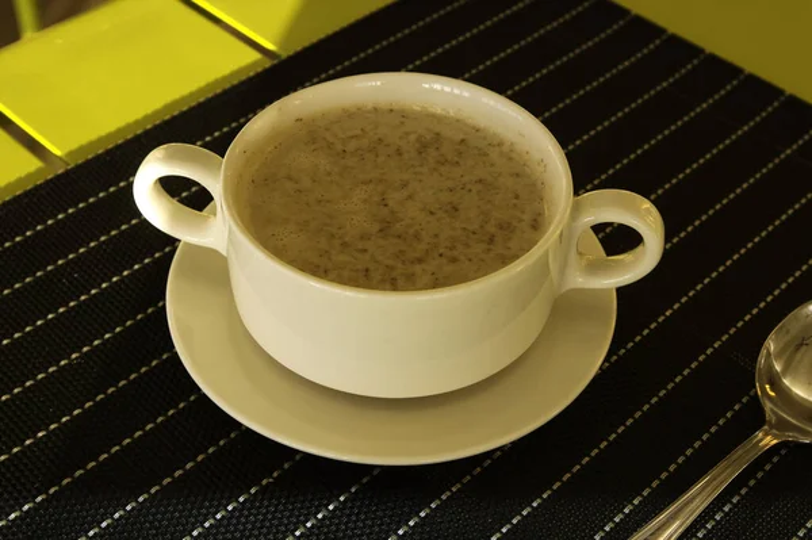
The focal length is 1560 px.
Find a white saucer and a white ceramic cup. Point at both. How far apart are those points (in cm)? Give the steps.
White saucer: pixel (374, 416), depth ~ 49.2 cm
White ceramic cup: pixel (405, 317), depth ~ 45.9 cm
Difference across the image ~ 3.4 cm
Depth difference = 49.2 - 45.9 = 3.3 cm
Total distance = sqrt(difference across the image**2 + depth difference**2) = sqrt(3.4**2 + 3.3**2) = 4.7 cm
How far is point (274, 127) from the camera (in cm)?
52.8
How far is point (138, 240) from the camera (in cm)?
57.2
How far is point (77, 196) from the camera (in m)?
0.585
